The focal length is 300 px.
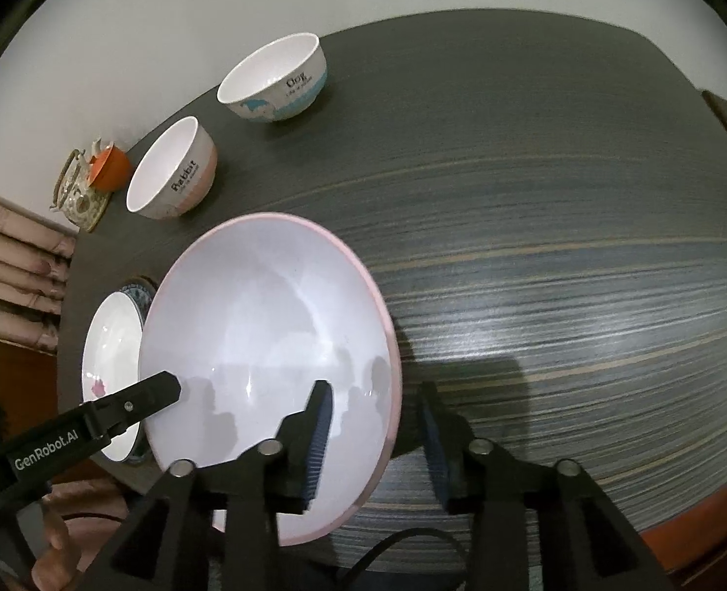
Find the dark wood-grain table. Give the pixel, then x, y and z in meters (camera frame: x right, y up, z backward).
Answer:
(546, 224), at (0.115, 0.047, -0.165)

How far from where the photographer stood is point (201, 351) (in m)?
0.16

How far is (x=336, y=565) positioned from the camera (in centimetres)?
14.4

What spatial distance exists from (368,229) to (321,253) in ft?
0.26

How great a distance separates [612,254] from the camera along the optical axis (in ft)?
0.48

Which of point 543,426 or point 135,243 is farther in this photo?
point 135,243

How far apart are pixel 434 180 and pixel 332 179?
7.7 centimetres

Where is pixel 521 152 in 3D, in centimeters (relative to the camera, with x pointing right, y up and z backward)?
(11.3, 10.7, -18.3)

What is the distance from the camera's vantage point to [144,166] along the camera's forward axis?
248 millimetres

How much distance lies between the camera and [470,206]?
0.604ft

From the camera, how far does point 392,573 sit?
133mm

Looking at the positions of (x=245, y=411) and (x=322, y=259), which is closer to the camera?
(x=322, y=259)

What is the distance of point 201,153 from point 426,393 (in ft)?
0.85

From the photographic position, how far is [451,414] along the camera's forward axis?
92 millimetres

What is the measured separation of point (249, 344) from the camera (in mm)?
177

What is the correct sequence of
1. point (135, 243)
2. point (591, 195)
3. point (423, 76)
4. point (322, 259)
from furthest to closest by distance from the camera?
point (135, 243), point (423, 76), point (591, 195), point (322, 259)

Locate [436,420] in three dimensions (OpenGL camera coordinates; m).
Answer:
(0.023, -0.040, -0.090)

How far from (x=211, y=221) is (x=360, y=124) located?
0.16 m
